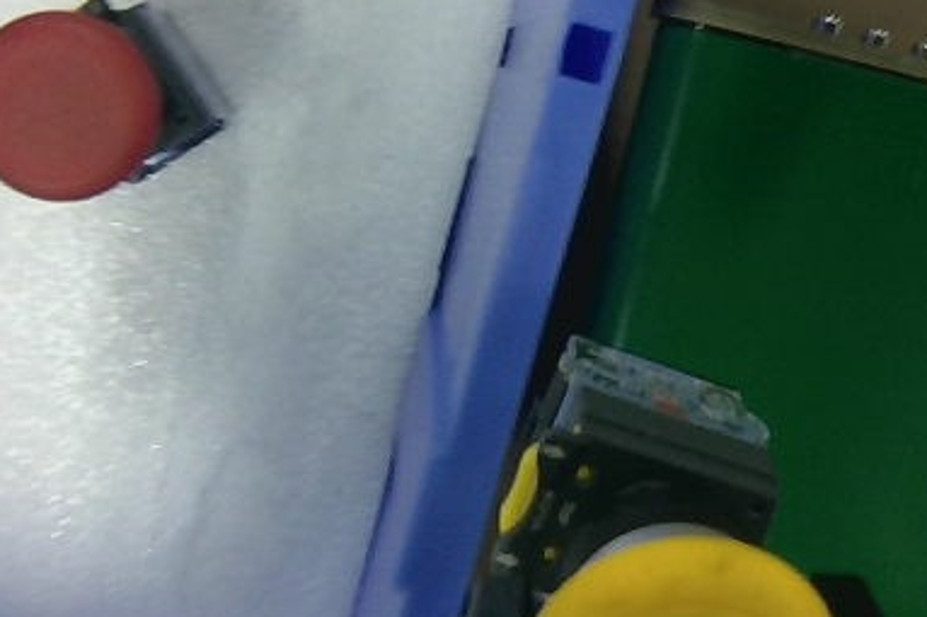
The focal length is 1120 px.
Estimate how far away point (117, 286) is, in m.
0.308
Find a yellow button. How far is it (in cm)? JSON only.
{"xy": [516, 502], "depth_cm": 16.8}
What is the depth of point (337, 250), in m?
0.316
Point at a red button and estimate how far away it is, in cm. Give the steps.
Pixel: (66, 107)
Edge pixels: (62, 13), (62, 199)
Size in the image = 199 - 13 = 186 px
Physical size ~ 3.8 cm
Distance = focal length * physical size / size in the image = 1120 * 3.8 / 186 = 22.9 cm
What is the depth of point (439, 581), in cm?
22.3
